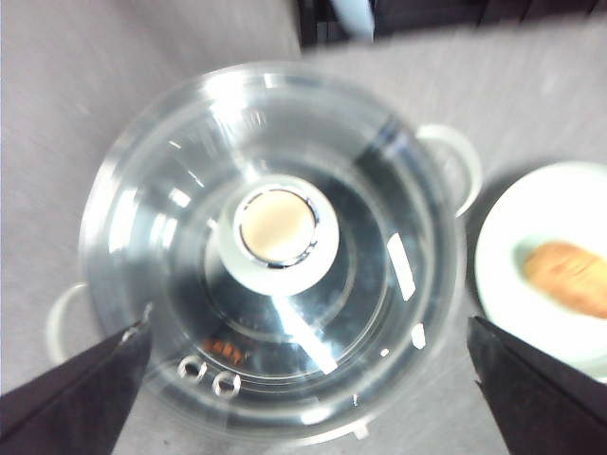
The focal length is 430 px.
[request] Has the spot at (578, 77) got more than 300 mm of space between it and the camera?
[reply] Yes.
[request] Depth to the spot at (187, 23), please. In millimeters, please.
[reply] ~455 mm.
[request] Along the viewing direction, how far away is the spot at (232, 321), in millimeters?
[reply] ~371 mm.
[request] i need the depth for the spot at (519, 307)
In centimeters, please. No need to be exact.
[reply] ~42 cm.
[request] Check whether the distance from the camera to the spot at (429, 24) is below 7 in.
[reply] No.
